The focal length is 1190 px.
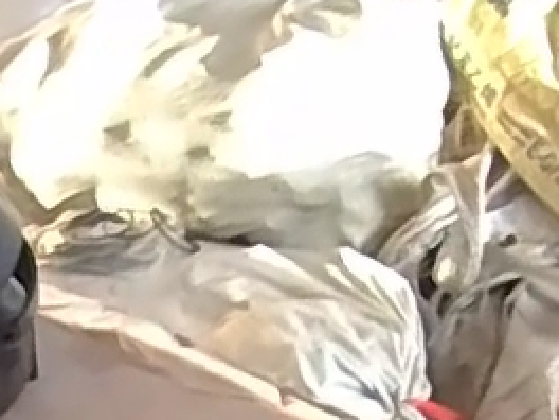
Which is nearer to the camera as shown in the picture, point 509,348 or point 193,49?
point 509,348

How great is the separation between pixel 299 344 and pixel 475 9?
0.614 metres

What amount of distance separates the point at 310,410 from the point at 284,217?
1055 mm

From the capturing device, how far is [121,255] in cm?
155.3

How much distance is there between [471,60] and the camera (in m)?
1.658

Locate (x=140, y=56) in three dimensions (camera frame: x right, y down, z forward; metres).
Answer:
(-0.204, -0.226, 1.743)

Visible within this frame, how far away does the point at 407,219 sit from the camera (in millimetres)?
1616

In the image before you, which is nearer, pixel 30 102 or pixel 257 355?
pixel 257 355

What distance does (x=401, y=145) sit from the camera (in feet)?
5.284

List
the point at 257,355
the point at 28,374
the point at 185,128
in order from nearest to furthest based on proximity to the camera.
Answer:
the point at 28,374 → the point at 257,355 → the point at 185,128

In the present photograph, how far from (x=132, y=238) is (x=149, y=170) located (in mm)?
153

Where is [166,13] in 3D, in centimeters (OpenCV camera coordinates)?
(-17.1, -29.5, 179.2)

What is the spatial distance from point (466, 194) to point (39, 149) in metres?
0.677

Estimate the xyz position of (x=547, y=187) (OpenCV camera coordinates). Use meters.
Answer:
(0.349, -0.029, 1.582)

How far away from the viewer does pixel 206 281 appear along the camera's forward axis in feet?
4.964

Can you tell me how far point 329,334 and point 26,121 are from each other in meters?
0.681

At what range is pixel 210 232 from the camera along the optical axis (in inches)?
66.23

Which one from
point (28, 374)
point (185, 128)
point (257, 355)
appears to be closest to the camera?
point (28, 374)

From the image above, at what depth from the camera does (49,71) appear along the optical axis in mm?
1802

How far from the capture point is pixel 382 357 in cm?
135.7

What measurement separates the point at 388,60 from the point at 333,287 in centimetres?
31.4

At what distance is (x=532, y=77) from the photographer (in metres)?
1.591

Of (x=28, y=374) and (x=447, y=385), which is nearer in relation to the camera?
(x=28, y=374)
